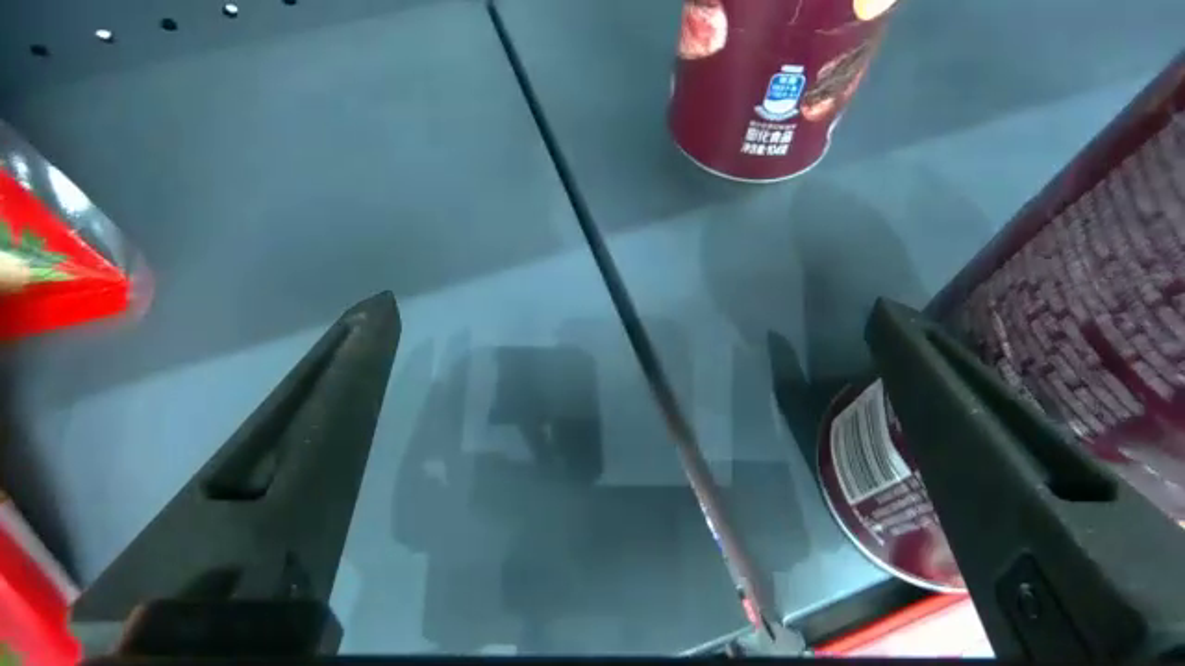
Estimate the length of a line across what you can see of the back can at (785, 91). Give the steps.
Physical size: about 6.3 cm
Edges: (673, 91), (854, 91)
Apparent size = 854 - 673 = 181 px
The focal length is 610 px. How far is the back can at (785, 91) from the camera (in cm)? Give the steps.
Distance = focal length * physical size / apparent size = 610 * 6.3 / 181 = 21.2 cm
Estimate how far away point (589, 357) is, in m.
0.202
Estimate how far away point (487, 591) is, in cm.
16.8
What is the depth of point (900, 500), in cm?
14.4
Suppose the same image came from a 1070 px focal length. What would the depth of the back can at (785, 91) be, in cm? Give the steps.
Distance = focal length * physical size / apparent size = 1070 * 6.3 / 181 = 37.2 cm
